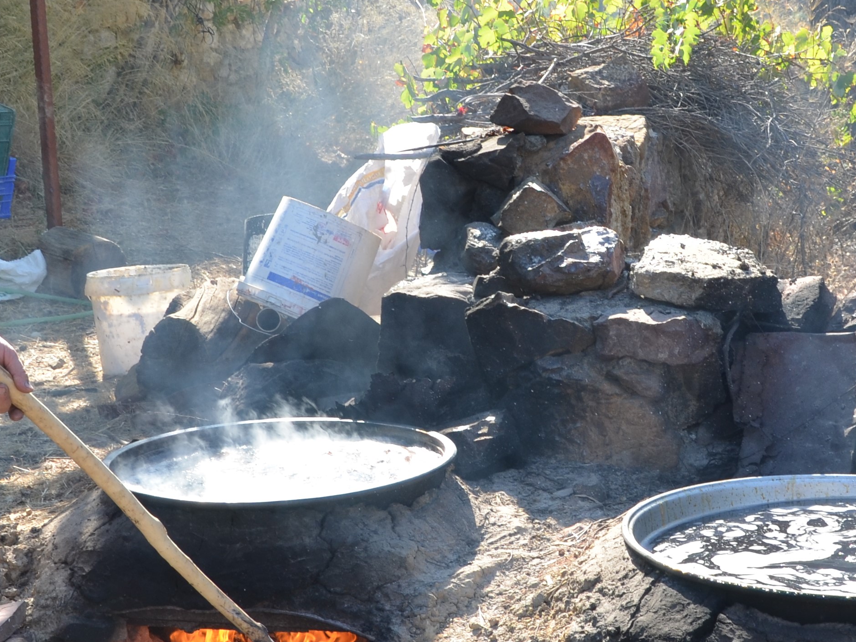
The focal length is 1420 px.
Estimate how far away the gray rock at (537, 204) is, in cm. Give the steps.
Opposite edges: (504, 235), (554, 192)
Physical size ≈ 27.5 cm
Apparent size = sqrt((554 - 504)^2 + (235 - 192)^2) = 66 px
Distance = focal length * physical size / apparent size = 1420 * 27.5 / 66 = 591.7 cm
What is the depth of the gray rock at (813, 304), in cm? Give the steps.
Opposite edges: (812, 275), (812, 332)
Physical size ≈ 20.3 cm
Apparent size = 332 - 275 = 57 px
Distance = focal length * physical size / apparent size = 1420 * 20.3 / 57 = 505.7 cm
